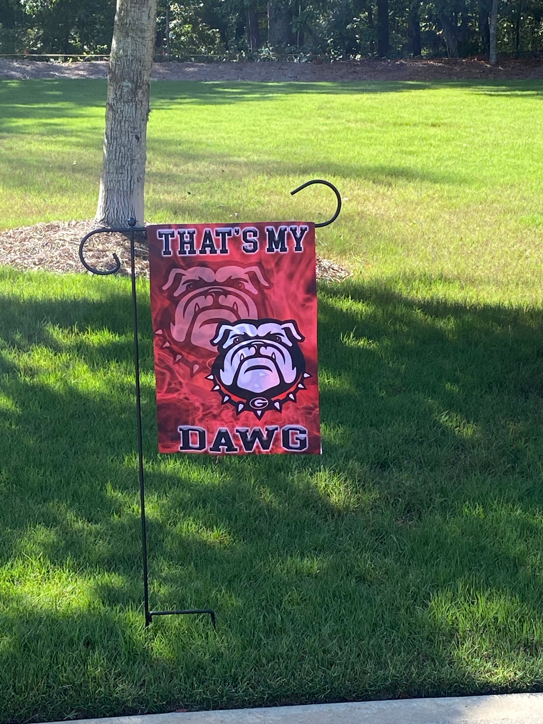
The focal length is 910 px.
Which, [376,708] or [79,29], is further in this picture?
[79,29]

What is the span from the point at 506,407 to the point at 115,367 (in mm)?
2354

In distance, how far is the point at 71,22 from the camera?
4405 cm

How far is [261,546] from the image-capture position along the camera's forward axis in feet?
12.3

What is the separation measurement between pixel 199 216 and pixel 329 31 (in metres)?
33.6

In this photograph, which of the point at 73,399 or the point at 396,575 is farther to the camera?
the point at 73,399

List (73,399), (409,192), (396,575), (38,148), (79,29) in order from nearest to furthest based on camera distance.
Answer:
(396,575) < (73,399) < (409,192) < (38,148) < (79,29)

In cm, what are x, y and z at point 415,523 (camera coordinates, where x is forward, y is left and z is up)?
(401, -63, -70)

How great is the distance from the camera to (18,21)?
1799 inches

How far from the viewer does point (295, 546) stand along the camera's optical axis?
3.79 metres

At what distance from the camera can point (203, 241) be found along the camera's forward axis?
300 centimetres

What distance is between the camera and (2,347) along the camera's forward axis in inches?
234

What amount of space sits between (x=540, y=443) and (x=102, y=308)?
332 centimetres

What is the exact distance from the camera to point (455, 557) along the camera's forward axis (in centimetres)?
372

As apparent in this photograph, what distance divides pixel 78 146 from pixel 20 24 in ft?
111

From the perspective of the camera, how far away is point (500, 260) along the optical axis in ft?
27.8

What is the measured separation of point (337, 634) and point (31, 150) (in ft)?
44.0

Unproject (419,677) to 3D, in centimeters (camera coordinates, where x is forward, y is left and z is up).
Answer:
(305, -49, -105)

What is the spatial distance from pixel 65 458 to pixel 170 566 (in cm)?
111

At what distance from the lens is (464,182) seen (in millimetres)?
12551

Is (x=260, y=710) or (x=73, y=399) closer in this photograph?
(x=260, y=710)

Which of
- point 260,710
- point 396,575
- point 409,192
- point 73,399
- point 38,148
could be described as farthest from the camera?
point 38,148

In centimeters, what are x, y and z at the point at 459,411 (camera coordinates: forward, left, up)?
(516, -106, -28)
